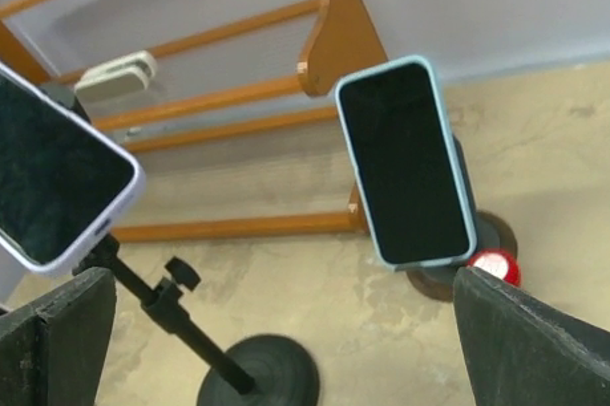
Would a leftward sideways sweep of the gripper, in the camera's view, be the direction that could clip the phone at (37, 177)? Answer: yes
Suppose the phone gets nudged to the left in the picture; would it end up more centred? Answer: no
